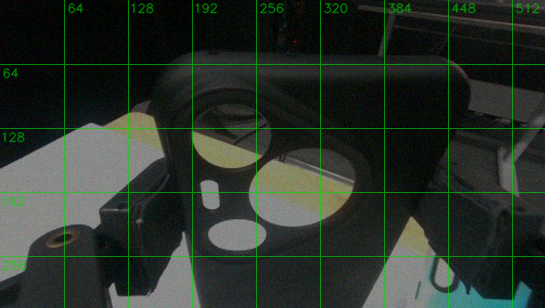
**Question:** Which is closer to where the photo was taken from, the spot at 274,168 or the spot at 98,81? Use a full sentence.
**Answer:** Between the spot at 274,168 and the spot at 98,81, the one that comes first in depth is the spot at 274,168.

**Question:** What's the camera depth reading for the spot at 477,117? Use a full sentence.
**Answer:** The range from the camera to the spot at 477,117 is 1.781 metres.

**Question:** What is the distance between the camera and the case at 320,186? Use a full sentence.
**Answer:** Judging by eye, the case at 320,186 is 0.451 metres from the camera.

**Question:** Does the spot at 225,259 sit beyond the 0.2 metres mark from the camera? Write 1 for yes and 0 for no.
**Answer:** 0

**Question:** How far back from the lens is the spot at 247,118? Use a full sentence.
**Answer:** The depth at the spot at 247,118 is 1.709 metres.

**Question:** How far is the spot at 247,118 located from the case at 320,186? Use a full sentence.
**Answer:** The 3D distance between the spot at 247,118 and the case at 320,186 comes to 1.307 metres.

